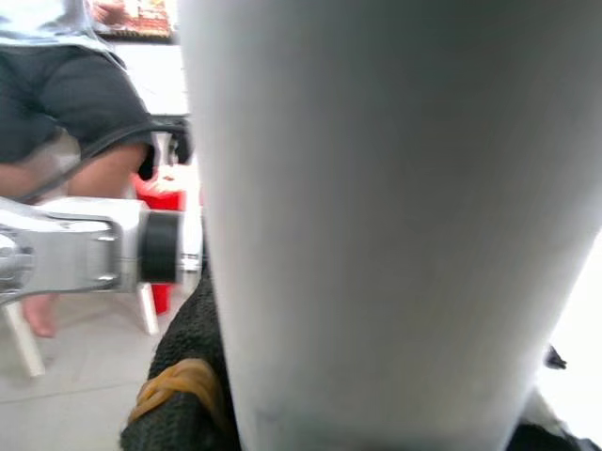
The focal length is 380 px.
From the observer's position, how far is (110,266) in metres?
0.235

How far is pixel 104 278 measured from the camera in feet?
0.773

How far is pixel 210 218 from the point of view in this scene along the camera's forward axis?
66 millimetres

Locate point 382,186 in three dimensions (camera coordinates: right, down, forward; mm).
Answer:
(10, -4, 49)

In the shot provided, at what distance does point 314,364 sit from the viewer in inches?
2.48

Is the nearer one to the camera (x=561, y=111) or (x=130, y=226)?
(x=561, y=111)

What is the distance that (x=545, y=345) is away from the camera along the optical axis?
6.9 cm

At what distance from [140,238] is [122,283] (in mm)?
30

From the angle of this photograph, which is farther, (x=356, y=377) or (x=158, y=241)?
(x=158, y=241)

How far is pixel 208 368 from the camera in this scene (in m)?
0.067

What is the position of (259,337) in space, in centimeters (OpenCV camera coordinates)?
(-0.7, 2.0, 6.5)

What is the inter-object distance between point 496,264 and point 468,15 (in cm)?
3.2

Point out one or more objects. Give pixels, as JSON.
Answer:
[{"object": "seated person", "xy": [56, 102]}]

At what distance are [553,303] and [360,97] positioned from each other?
47 mm

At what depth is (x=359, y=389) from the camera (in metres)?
0.064

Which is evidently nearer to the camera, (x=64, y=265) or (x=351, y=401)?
(x=351, y=401)

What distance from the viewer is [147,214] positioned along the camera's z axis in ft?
0.851

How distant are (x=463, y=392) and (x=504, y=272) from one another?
0.024m
